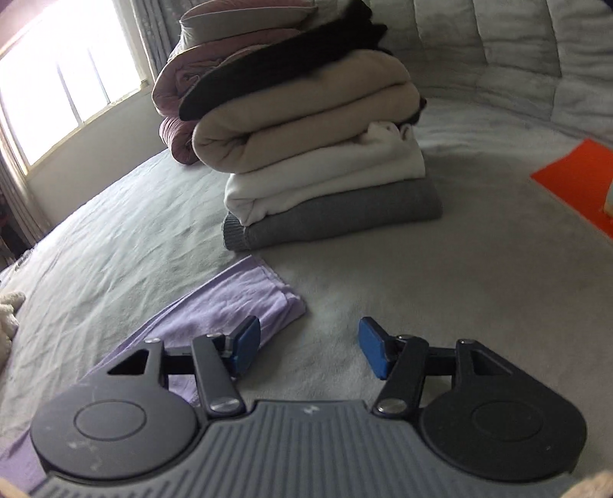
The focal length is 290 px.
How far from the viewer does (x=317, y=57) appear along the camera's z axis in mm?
173

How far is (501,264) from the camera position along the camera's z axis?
0.522 ft

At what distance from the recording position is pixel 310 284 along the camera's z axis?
211 millimetres

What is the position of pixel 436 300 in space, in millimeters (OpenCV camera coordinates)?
(78, 29, 161)

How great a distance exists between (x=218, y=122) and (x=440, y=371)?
22.6cm

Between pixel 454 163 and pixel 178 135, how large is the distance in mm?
658

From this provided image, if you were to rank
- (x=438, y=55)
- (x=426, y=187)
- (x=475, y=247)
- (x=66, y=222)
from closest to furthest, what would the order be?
(x=475, y=247)
(x=426, y=187)
(x=438, y=55)
(x=66, y=222)

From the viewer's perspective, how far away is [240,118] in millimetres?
206

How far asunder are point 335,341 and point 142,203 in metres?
0.561

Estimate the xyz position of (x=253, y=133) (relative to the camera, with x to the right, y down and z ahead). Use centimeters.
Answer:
(-4.7, -10.3, 22.4)

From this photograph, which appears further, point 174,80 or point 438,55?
point 174,80

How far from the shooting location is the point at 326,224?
23.7 centimetres

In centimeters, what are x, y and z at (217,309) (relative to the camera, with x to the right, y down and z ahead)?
(-7.0, 4.2, 20.6)

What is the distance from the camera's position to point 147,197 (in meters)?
0.575

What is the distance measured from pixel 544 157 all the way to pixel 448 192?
0.466ft

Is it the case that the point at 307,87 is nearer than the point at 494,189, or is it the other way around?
the point at 307,87

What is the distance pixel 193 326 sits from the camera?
19.9 centimetres

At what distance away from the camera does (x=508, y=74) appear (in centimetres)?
29.7

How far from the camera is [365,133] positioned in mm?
206

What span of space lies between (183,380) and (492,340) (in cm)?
18.6

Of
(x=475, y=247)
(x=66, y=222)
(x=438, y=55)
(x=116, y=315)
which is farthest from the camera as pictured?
(x=66, y=222)

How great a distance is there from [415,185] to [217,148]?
0.553ft

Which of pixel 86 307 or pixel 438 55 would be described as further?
pixel 438 55
